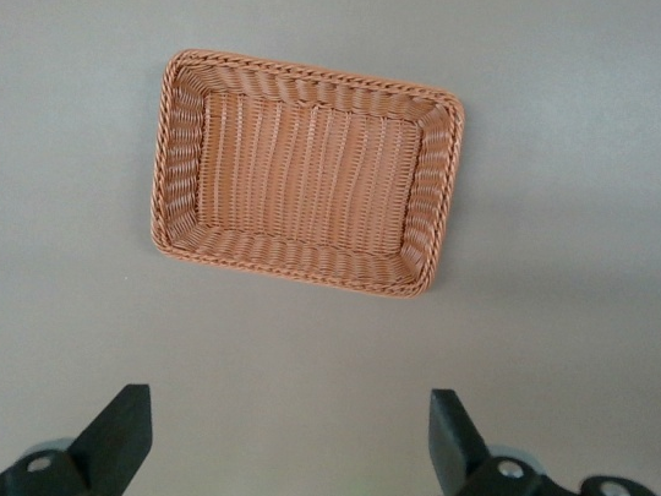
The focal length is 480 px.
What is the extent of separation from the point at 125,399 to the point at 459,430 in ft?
0.31

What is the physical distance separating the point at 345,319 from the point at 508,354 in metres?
0.23

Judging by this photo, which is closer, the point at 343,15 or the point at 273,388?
the point at 343,15

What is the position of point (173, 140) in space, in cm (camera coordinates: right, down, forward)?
(-18.7, -12.8, 55.5)

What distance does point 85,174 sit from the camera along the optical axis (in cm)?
61.1

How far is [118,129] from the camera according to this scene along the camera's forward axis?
1.961ft

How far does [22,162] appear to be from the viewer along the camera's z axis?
610 millimetres

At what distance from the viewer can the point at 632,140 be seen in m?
0.59

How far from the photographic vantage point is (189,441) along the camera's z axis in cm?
68.7

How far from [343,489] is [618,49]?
0.69 meters

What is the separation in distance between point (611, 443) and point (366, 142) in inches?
21.18

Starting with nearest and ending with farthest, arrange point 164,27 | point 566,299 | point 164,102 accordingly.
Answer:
point 164,102, point 164,27, point 566,299

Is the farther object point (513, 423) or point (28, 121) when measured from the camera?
point (513, 423)

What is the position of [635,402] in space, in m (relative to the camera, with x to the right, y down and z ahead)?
(0.417, 0.211, 0.657)

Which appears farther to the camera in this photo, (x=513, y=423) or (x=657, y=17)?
(x=513, y=423)

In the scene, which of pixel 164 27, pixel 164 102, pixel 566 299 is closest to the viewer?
pixel 164 102

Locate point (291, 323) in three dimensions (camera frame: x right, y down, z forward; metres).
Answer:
(-0.053, 0.103, 0.647)

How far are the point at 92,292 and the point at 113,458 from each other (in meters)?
0.59

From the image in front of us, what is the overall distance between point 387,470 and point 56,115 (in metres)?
0.66

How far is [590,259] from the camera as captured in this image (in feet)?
2.03

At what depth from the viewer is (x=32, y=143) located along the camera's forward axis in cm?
60.4

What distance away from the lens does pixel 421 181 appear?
0.58 metres

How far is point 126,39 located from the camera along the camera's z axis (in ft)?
1.89
